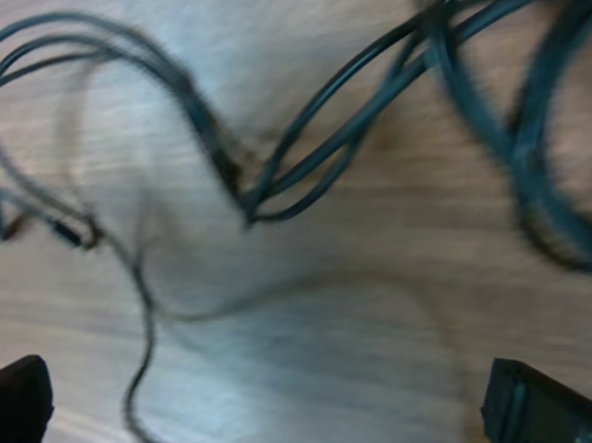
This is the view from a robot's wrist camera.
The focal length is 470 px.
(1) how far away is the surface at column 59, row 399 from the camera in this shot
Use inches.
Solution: 10.7 inches or so.
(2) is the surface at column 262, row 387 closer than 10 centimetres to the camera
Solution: no
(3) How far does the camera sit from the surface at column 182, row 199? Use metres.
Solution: It's about 0.220 metres away.
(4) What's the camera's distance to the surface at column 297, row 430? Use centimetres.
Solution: Approximately 20.5 centimetres.
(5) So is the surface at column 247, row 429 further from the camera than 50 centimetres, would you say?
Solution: no
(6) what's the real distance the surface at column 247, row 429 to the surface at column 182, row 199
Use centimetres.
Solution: I get 11.1 centimetres.
